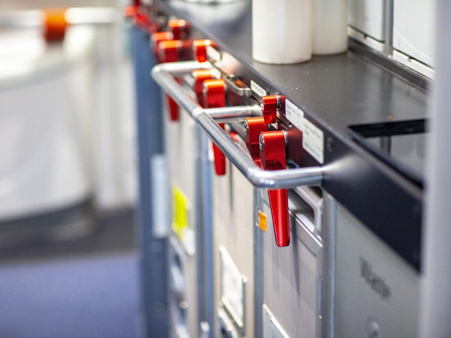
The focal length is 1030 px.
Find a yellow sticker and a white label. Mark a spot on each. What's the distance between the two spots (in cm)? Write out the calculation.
Yellow sticker: pixel (180, 212), depth ≈ 177.1 cm
White label: pixel (161, 195), depth ≈ 194.7 cm
Offset in the image plane ≈ 5.0 cm
Depth offset = 194.7 - 177.1 = 17.6 cm
Total distance = √(offset in the image plane² + depth offset²) = √(5.0² + 17.6²) = 18.3 cm
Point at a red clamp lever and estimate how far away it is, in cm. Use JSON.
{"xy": [279, 195], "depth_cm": 120.4}
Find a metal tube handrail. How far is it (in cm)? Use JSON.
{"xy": [224, 138], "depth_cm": 116.6}
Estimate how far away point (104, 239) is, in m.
2.789
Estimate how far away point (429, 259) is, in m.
0.952
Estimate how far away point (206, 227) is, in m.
1.563
